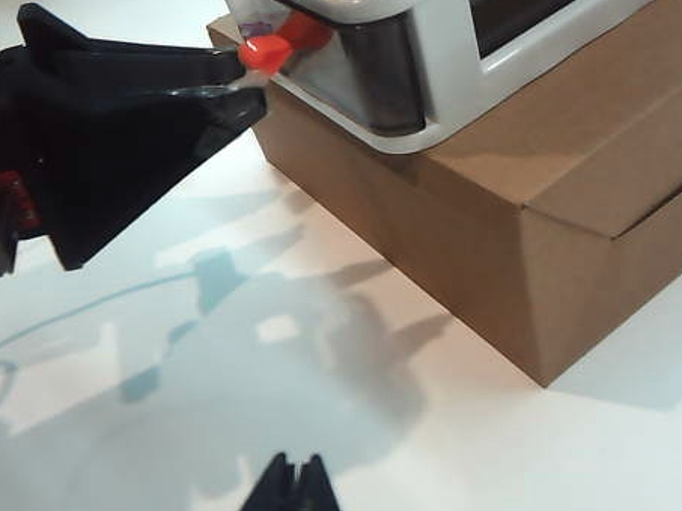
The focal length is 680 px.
Prompt: What's the z-distance of point (x=351, y=58) from the camera?
Response: 22.7 centimeters.

Prompt: Is point (x=60, y=341) nearer the camera than point (x=627, y=388) is?
Response: No.

Prompt: If I'm looking through this camera, how far away is point (x=140, y=89)?
Response: 25.6 centimeters.

Prompt: What distance separates point (x=310, y=154) from the camera?
Response: 34.1 centimeters.

Prompt: Is point (x=577, y=281) set back farther from the camera than point (x=33, y=392)?
Response: No.

Prompt: What's the straight distance from point (x=140, y=89) over to point (x=310, y=154)?
Response: 10.4 centimeters.

Prompt: Work out how far point (x=33, y=392) is from point (x=60, y=341).
Response: 3.0 centimeters.

Prompt: Next, the distance between point (x=627, y=388) and point (x=351, y=58).
Response: 15.5 centimeters.

